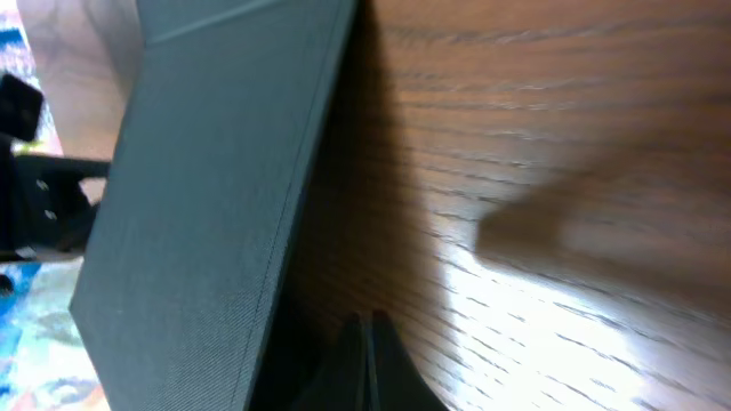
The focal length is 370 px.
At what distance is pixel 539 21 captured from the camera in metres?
0.077

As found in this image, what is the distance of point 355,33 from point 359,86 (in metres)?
0.015

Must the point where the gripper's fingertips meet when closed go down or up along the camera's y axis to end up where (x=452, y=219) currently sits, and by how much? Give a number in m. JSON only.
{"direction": "up", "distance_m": 0.030}

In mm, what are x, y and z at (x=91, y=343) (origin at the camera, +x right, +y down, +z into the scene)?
(-144, 74, 195)

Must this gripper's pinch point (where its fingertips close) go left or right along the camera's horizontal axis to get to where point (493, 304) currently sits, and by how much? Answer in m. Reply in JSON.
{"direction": "right", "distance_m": 0.037}

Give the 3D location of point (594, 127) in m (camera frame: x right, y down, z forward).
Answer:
(0.047, -0.016, 0.075)

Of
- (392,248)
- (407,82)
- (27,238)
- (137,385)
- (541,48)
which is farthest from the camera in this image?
(27,238)

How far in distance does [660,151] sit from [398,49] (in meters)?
0.067

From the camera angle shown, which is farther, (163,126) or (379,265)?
(163,126)

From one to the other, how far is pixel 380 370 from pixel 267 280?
5.2 cm

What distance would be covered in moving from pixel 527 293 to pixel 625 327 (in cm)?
2.2

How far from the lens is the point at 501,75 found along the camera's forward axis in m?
0.086

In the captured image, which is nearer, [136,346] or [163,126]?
[136,346]

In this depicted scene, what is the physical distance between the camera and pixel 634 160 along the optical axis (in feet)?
0.234

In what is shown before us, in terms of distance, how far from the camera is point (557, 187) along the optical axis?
0.083 meters

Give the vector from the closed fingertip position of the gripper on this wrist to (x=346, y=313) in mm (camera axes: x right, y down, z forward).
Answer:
(-6, 12, 62)

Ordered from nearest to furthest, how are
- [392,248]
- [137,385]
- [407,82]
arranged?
[407,82]
[392,248]
[137,385]

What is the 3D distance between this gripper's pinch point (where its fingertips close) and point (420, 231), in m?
0.038

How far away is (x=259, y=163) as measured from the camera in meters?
0.122

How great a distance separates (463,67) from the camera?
0.092m

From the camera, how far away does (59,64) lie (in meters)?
0.498

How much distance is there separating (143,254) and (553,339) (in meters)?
0.172

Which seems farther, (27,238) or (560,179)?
(27,238)

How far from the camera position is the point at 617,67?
0.228 ft

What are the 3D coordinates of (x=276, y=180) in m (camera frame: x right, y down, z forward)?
(-0.026, -0.007, 0.114)

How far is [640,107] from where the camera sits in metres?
0.069
